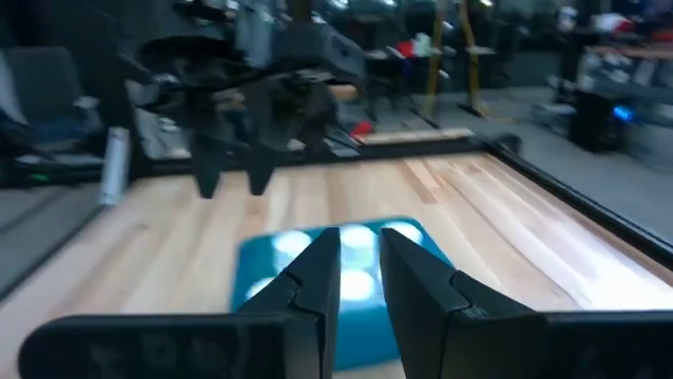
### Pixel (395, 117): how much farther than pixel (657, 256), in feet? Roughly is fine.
12

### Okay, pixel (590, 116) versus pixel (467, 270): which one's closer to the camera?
pixel (467, 270)

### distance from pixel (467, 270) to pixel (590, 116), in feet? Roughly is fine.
11

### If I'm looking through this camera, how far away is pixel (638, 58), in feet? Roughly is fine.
10

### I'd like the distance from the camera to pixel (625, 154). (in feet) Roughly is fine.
10

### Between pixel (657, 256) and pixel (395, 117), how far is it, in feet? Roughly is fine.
12

